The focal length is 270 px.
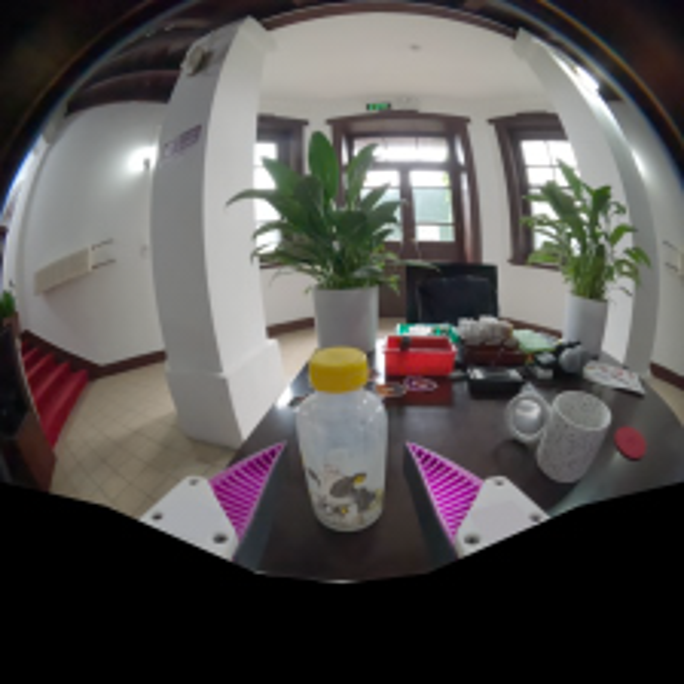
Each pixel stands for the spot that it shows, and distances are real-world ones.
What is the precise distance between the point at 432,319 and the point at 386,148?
339.3cm

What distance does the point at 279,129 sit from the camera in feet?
8.933

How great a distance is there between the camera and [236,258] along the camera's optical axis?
123.9 cm

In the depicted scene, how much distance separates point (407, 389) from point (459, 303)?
67.1 centimetres

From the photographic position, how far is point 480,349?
1.711 ft

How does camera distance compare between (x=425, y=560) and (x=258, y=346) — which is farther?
(x=258, y=346)

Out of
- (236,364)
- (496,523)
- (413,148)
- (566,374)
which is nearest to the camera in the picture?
(496,523)

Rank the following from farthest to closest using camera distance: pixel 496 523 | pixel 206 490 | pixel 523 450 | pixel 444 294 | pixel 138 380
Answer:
pixel 138 380 → pixel 444 294 → pixel 523 450 → pixel 206 490 → pixel 496 523

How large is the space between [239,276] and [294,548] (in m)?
1.314

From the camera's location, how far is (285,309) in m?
3.585

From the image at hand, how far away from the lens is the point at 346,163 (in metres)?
3.090

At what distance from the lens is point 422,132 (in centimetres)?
280.8

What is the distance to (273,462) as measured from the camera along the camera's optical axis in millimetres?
121

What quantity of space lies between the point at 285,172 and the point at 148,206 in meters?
2.909

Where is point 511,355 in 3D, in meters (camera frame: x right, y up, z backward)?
(0.360, -0.031, -0.489)

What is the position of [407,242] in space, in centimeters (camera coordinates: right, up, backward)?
(90.3, 137.4, -349.2)

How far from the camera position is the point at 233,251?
3.966 feet

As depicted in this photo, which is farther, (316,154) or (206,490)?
(316,154)

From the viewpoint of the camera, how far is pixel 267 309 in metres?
3.406

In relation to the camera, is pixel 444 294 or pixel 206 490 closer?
pixel 206 490

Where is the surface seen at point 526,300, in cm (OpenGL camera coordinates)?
(240.6, 52.7, -286.3)

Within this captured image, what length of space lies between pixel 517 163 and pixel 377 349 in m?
3.650

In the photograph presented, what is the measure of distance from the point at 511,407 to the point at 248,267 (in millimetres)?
1381
